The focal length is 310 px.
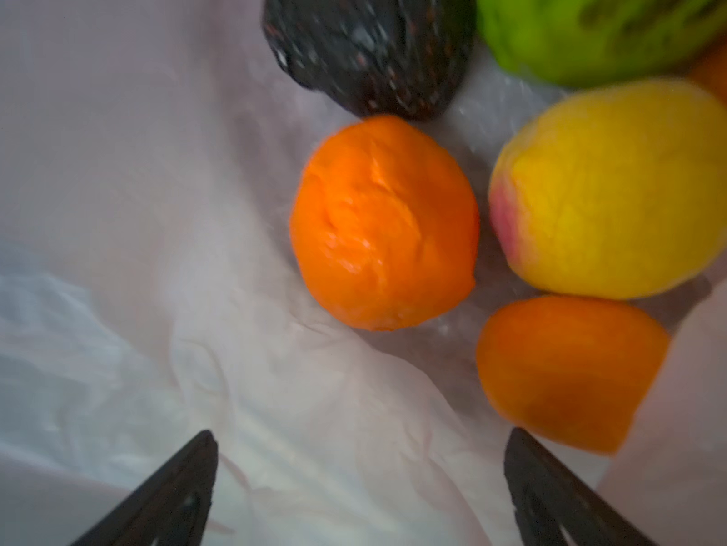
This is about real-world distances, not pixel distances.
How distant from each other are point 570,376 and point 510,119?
3.84 inches

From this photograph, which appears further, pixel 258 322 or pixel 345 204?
pixel 258 322

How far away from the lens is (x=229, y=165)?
17.2cm

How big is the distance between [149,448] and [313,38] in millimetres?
268

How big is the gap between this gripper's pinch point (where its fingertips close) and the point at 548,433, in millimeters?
63

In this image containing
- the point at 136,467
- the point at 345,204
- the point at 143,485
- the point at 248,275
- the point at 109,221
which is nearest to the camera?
the point at 143,485

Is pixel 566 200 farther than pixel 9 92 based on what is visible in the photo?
No

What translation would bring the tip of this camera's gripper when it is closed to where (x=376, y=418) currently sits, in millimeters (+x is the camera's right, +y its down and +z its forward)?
(7, 25, 76)

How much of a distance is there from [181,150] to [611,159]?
0.20 m

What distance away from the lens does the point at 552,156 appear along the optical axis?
3.49 inches

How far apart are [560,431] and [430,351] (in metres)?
0.07

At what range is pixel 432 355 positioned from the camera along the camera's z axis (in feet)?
0.52

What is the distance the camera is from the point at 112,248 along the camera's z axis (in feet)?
0.68

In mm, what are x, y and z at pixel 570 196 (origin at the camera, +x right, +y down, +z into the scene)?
(59, -20, 87)

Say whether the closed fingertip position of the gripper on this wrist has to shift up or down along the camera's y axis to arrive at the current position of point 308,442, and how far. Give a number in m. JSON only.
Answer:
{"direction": "down", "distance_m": 0.045}

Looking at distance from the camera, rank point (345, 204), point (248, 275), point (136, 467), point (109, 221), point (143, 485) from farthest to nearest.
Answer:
point (136, 467) > point (109, 221) > point (248, 275) > point (345, 204) > point (143, 485)

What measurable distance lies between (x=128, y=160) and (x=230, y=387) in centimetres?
14.9

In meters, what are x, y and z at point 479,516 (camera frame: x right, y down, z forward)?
(0.062, 0.121, 0.163)

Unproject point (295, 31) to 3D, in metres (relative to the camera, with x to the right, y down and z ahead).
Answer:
(-0.023, -0.076, 0.103)

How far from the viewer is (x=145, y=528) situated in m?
0.06

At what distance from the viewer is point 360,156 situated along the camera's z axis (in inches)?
3.91

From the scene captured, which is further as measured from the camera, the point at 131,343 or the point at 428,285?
the point at 131,343

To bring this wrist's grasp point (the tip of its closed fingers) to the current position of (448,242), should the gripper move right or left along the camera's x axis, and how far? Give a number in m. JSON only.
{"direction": "right", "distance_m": 0.028}

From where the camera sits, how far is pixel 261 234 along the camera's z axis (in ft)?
0.57

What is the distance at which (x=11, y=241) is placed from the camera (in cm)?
23.3

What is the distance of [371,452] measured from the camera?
175 millimetres

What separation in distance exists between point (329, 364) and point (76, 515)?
0.28m
